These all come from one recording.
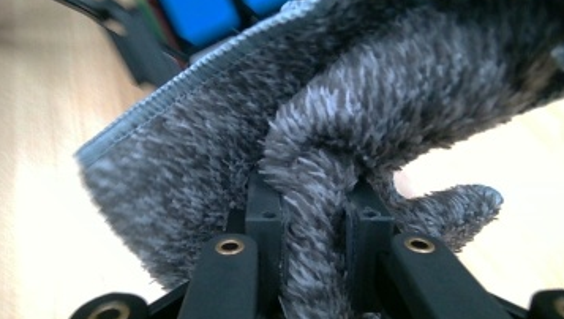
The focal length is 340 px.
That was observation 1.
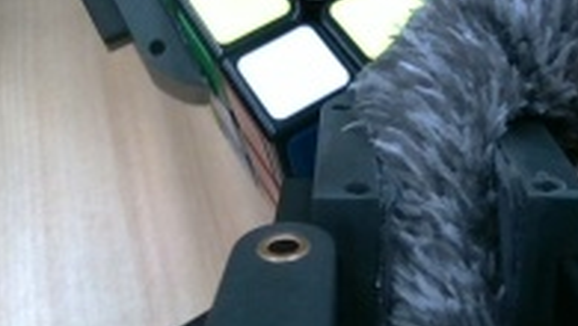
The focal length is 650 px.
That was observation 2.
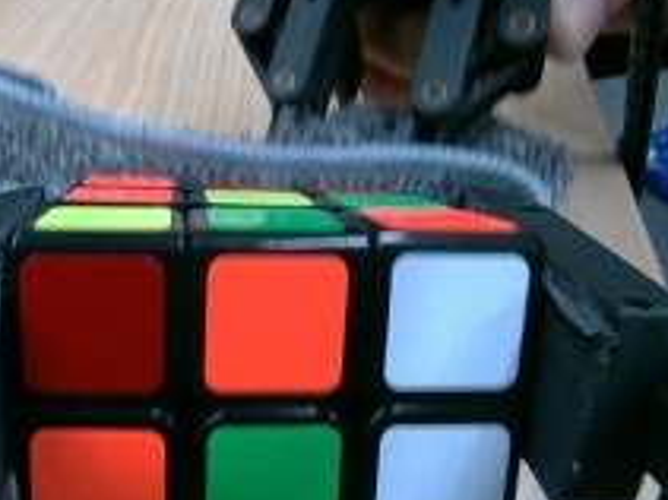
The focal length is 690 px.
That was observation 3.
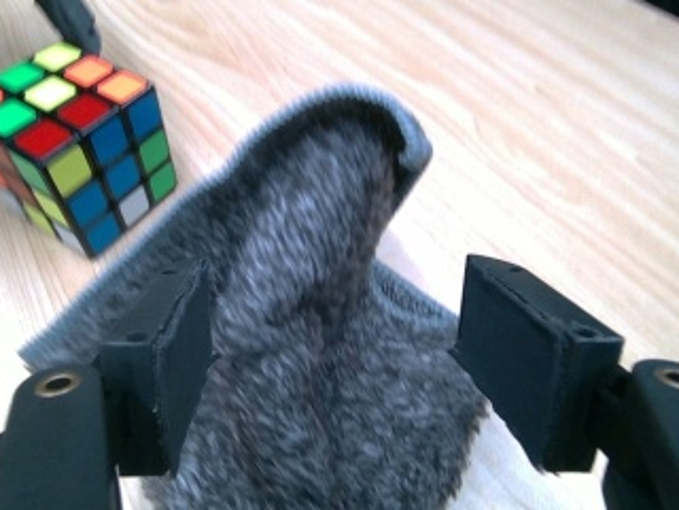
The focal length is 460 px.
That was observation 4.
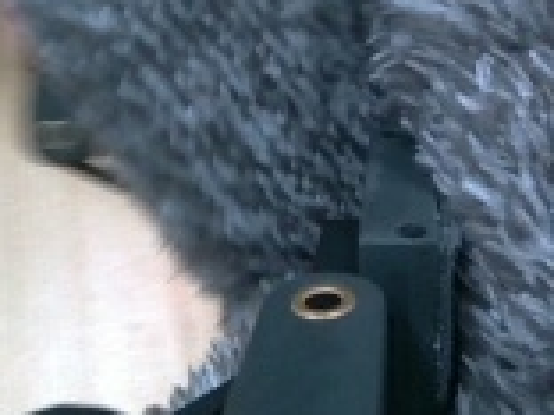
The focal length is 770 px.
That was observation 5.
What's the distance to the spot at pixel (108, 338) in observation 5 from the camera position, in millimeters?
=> 225 millimeters.
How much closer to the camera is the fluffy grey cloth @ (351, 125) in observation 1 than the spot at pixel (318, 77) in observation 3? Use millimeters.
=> 88 millimeters.
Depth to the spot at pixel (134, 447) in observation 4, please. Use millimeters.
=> 63 millimeters.
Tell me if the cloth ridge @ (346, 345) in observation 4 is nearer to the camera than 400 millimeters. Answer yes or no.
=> Yes.
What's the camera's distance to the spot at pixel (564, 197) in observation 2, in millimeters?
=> 72 millimeters.
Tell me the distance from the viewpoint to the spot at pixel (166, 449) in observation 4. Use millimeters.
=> 65 millimeters.
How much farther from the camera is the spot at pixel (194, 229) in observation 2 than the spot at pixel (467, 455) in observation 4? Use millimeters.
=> 65 millimeters.
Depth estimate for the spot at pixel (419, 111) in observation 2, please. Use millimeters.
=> 84 millimeters.
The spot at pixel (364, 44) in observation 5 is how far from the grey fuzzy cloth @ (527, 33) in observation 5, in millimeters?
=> 21 millimeters.
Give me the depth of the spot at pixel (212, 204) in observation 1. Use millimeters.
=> 94 millimeters.
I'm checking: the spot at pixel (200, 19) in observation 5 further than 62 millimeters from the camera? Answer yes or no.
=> Yes.
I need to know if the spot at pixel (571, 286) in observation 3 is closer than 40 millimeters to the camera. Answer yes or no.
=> No.
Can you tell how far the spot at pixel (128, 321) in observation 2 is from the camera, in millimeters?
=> 206 millimeters.
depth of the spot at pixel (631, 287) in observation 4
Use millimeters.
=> 221 millimeters.
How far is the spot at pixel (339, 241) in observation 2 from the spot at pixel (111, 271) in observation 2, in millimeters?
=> 155 millimeters.
